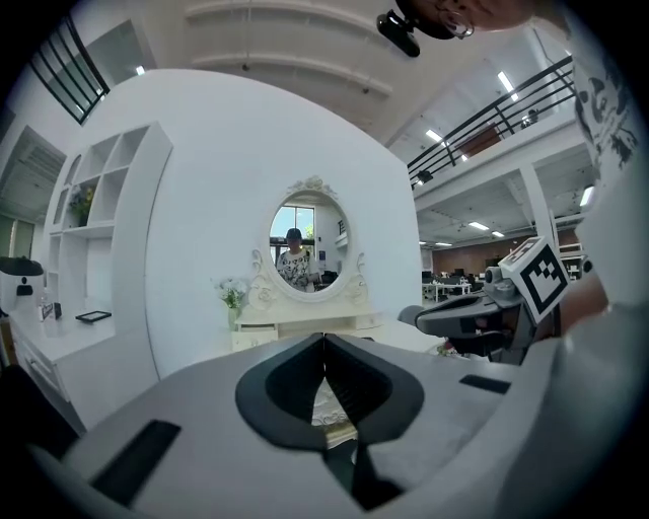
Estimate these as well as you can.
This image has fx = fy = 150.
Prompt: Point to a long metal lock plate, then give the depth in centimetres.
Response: The camera can't see the long metal lock plate from here.

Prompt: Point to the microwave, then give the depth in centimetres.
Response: This photo doesn't show any microwave.

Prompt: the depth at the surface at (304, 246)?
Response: around 84.5 cm

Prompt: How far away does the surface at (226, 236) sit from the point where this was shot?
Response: around 73.2 cm

